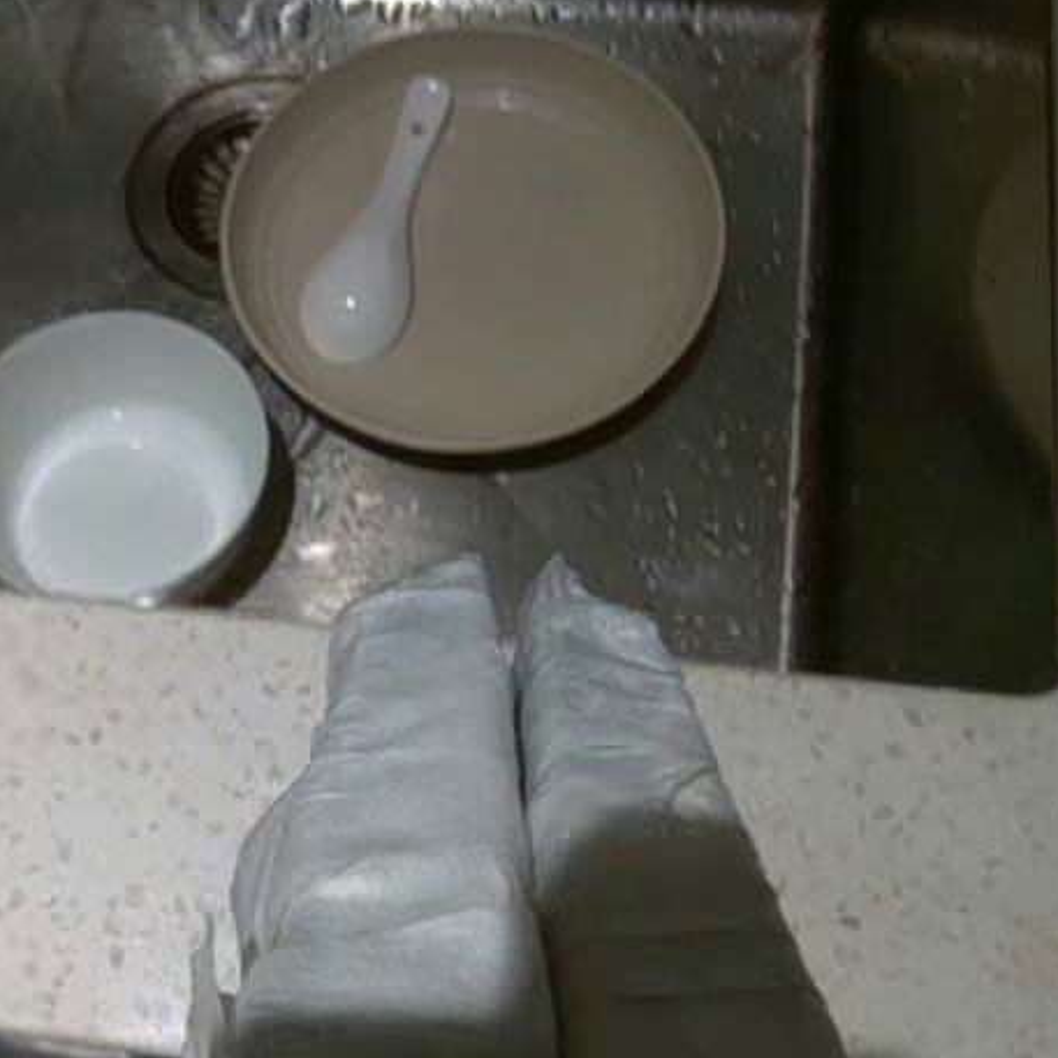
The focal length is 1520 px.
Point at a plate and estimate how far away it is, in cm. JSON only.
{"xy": [568, 225], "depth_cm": 63.9}
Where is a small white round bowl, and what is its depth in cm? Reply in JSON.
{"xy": [105, 434], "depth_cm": 60.5}
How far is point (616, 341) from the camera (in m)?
0.62
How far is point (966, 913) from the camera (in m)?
0.33
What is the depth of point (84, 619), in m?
0.36
